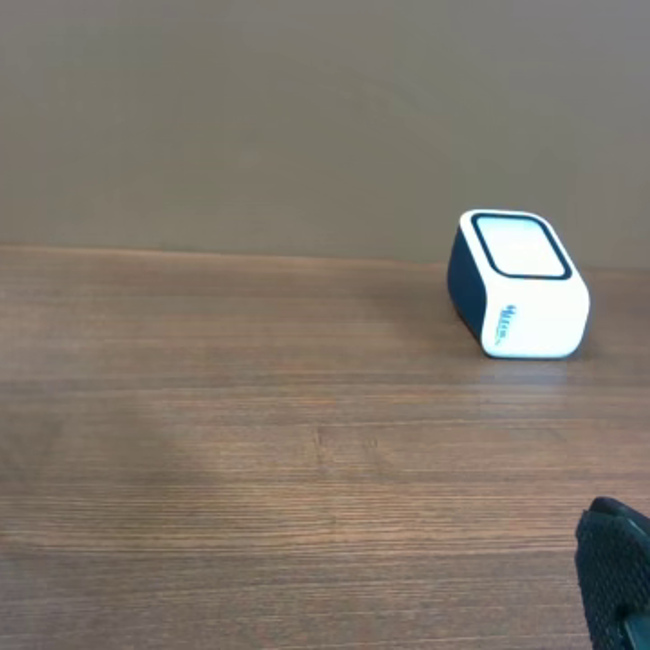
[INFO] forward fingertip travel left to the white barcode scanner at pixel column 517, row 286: 35.8 centimeters
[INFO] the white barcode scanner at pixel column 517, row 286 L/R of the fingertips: right
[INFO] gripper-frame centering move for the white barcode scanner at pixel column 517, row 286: right by 18.6 centimeters and down by 10.2 centimeters
